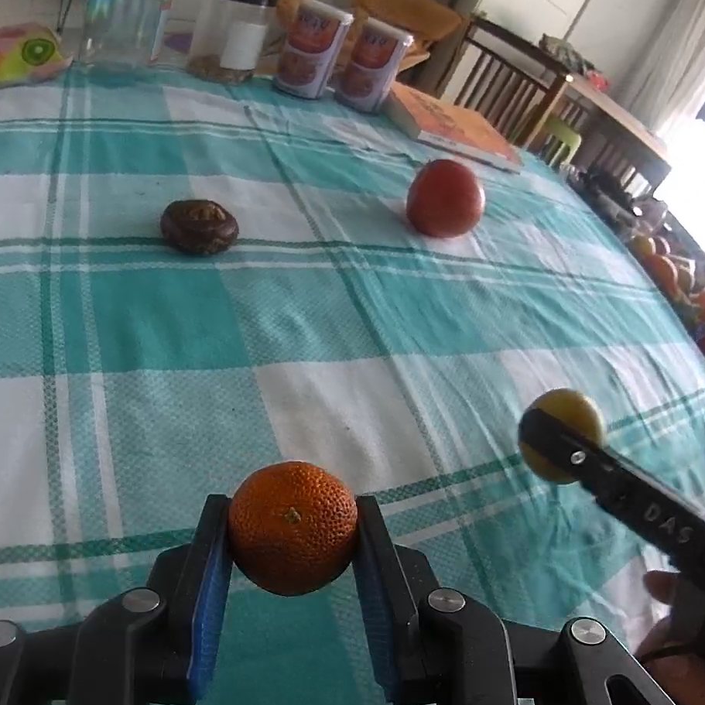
Is the sign of range_to(the small orange at (292, 539)) minus range_to(the fruit-printed pack) negative or positive?
[A] positive [B] negative
B
In the picture, is moving to the fruit-printed pack from the centre a move away from or towards the left edge?
[A] away from [B] towards
B
Would a gripper starting at the right edge of the image have less or more risk of hitting the fruit-printed pack than one at the left edge?
[A] more [B] less
B
If someone viewed this photo upside down, would the fruit-printed pack look lower than the small orange at (292, 539) to them?
[A] yes [B] no
A
Suppose scene points in front of the lens get negative z values. Which object's z is the maximum of the two, the small orange at (292, 539) or the fruit-printed pack?
[A] the small orange [B] the fruit-printed pack
A
